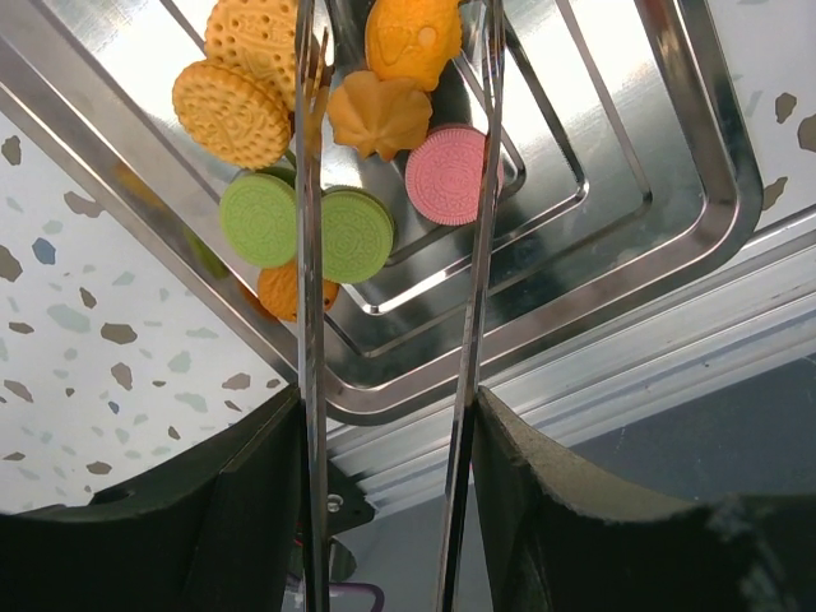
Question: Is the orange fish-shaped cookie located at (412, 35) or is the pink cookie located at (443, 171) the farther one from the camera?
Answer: The pink cookie.

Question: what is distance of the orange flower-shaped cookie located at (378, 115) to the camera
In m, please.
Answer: 0.195m.

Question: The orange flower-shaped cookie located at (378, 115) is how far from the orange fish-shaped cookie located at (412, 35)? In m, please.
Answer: 0.031m.

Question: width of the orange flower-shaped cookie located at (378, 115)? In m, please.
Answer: 0.041m.

